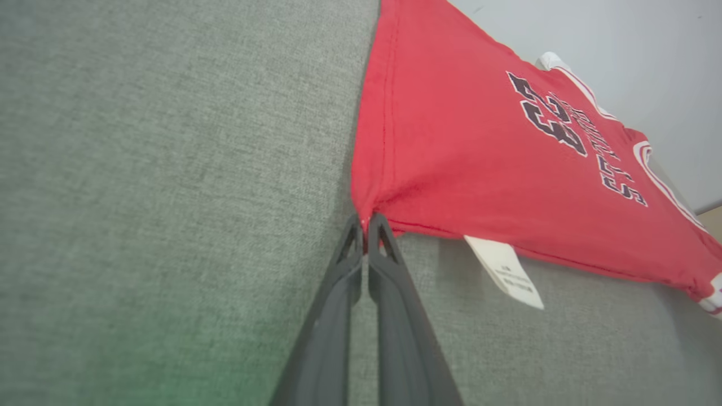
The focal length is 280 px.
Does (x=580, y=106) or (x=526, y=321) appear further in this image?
(x=580, y=106)

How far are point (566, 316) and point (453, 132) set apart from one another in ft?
0.41

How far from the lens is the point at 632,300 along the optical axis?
0.19 m

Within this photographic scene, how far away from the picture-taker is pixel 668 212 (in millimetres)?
275

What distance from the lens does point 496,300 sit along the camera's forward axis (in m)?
0.13

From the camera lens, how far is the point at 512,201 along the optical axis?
0.537 ft

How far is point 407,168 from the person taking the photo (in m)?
0.14

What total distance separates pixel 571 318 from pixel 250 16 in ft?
0.81

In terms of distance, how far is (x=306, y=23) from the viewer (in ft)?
0.53

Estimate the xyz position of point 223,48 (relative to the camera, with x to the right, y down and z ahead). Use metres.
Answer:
(-0.066, -0.079, 0.126)

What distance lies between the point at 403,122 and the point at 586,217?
0.500ft

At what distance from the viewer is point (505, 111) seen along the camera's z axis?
0.696ft

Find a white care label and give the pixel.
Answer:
(505, 271)

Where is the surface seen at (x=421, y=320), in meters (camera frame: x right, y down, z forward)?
(0.014, 0.025, 0.065)

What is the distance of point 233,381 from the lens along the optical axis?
81 mm

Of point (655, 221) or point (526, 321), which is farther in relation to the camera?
point (655, 221)

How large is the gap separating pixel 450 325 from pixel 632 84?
80.2 cm

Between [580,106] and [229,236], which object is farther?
[580,106]
